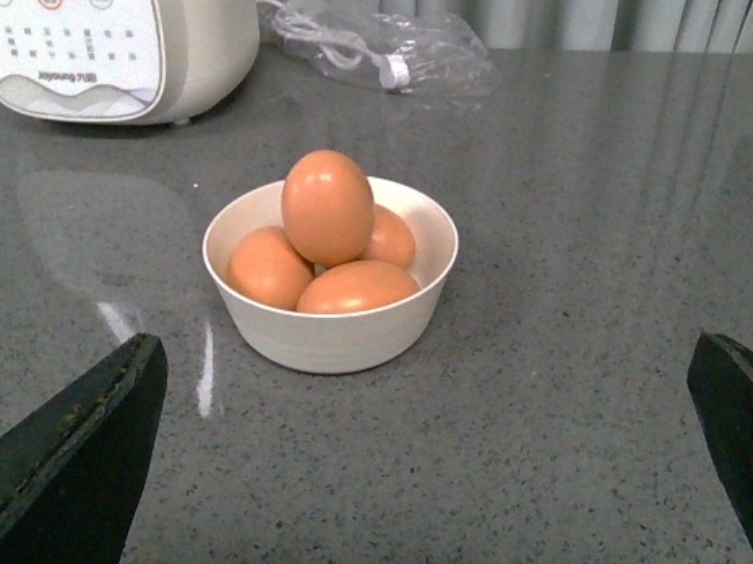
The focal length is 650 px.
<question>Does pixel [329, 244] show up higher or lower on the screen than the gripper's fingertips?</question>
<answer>Higher.</answer>
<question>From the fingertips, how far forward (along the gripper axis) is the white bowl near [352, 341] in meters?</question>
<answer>0.127 m.</answer>
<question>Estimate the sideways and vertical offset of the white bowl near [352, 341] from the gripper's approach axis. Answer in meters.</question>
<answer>0.013 m left / 0.111 m down.</answer>
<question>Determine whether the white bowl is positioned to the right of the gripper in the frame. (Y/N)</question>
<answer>N.</answer>
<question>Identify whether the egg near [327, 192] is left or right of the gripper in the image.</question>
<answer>Left.</answer>
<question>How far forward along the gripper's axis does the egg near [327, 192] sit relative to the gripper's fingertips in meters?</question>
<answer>0.169 m.</answer>
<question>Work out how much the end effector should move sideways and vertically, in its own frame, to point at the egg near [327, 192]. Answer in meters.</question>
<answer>0.024 m left / 0.064 m down.</answer>
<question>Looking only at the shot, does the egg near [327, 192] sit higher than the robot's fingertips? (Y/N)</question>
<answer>Y.</answer>
